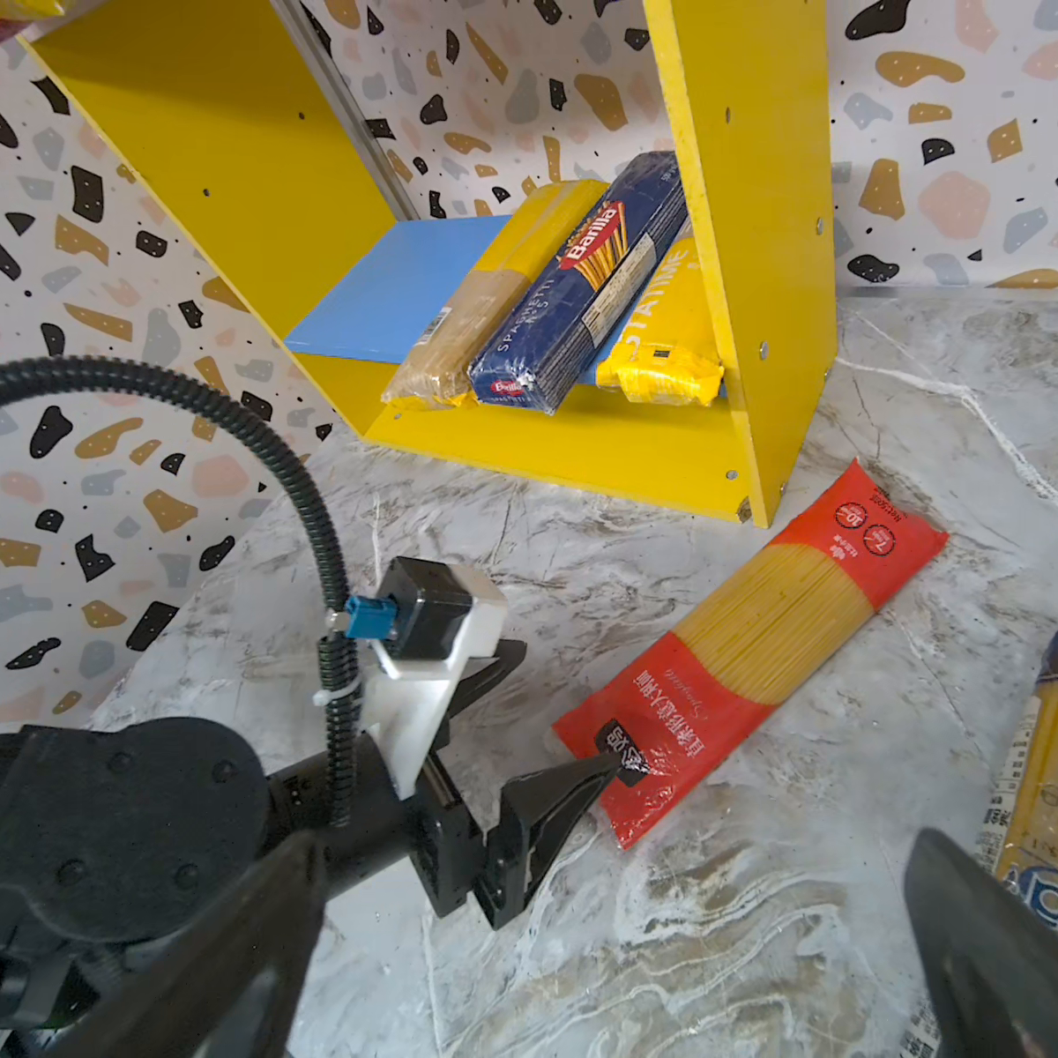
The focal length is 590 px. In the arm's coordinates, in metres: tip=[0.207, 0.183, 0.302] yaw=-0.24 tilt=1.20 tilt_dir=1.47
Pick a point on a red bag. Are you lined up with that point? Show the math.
Red bag: at (667, 718)
Going straight down, the gripper lands at: (800, 998)
Error right in the image ≈ -0.052 m
Error up in the image ≈ 0.134 m
Image right, in the arm's axes = (cos(yaw), sin(yaw)) = (cos(-0.24), sin(-0.24)) = (0.971, -0.238)
Image up, in the arm's axes = (-sin(yaw), cos(yaw)) = (0.238, 0.971)
Move = error right × image right + error up × image up = -0.052 × (0.971, -0.238) + 0.134 × (0.238, 0.971) = (-0.019, 0.142) m
Target = tip + move = (0.207, 0.183) + (-0.019, 0.142) = (0.188, 0.325) m
Length of the move = √((-0.019)² + 0.142²) = 0.143 m
Lined up (within 0.02 m)? 0.143 ≥ 0.02, so no
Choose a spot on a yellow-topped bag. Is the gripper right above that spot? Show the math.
Yellow-topped bag: at (432, 383)
Going straight down, the gripper lands at: (800, 998)
Error right in the image ≈ -0.171 m
Error up in the image ≈ 0.323 m
Image right, in the arm's axes = (cos(yaw), sin(yaw)) = (cos(-0.24), sin(-0.24)) = (0.971, -0.238)
Image up, in the arm's axes = (-sin(yaw), cos(yaw)) = (0.238, 0.971)
Move = error right × image right + error up × image up = -0.171 × (0.971, -0.238) + 0.323 × (0.238, 0.971) = (-0.089, 0.354) m
Target = tip + move = (0.207, 0.183) + (-0.089, 0.354) = (0.118, 0.537) m
Length of the move = √((-0.089)² + 0.354²) = 0.365 m
Lined up (within 0.02 m)? 0.365 ≥ 0.02, so no
